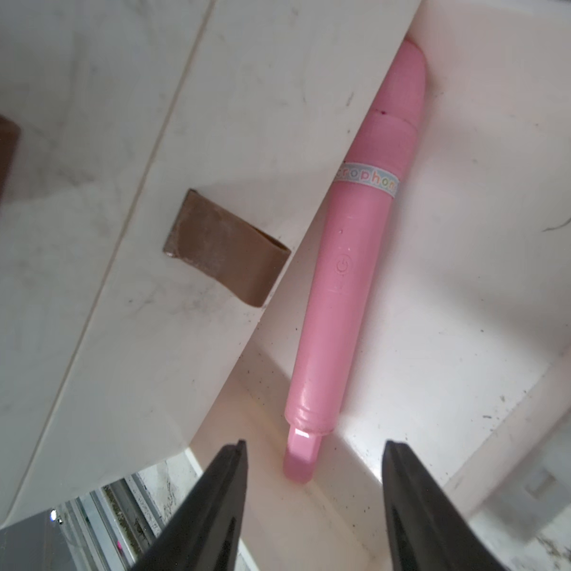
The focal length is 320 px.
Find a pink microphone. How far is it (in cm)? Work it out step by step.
Position in the image: (377, 161)
Endpoints: (319, 251), (374, 267)
Size in pixels = sqrt((374 - 319)^2 + (267 - 251)^2) = 57 px
Physical size ≈ 3.1 cm
Depth = focal length * physical size / size in pixels = 320 * 3.1 / 57 = 17.4 cm
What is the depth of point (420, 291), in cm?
19.1
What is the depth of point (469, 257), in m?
0.179
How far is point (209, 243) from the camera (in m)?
0.100
